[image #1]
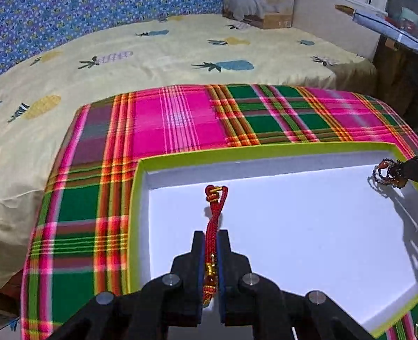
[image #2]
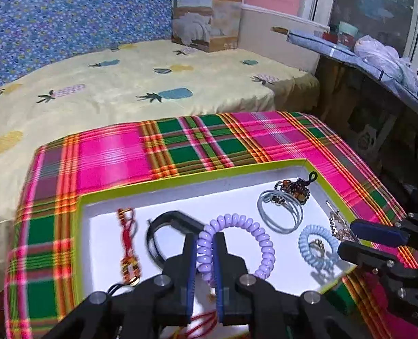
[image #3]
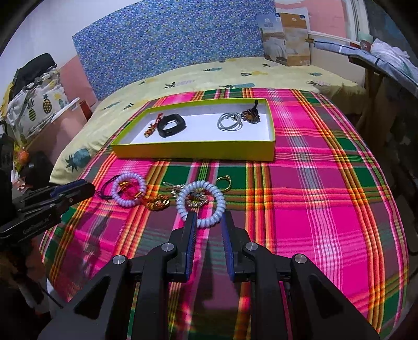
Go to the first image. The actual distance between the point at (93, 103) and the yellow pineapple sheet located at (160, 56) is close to 438 millimetres.
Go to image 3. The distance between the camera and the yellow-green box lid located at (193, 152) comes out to 222 millimetres.
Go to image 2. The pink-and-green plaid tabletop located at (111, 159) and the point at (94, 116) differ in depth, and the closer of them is the pink-and-green plaid tabletop located at (111, 159).
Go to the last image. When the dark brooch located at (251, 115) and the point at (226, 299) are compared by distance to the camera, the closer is the point at (226, 299).
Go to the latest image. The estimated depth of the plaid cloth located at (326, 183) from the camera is 166 millimetres.
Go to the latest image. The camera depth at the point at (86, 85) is 1021 millimetres.
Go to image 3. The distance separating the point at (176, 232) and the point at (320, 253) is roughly 135 millimetres.
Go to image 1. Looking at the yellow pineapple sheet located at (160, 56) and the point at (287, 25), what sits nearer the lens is the yellow pineapple sheet located at (160, 56).
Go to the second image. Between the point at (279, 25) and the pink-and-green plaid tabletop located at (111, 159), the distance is 1360 millimetres.
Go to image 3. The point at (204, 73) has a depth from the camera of 1011 millimetres.
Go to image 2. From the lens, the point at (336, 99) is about 833 millimetres away.
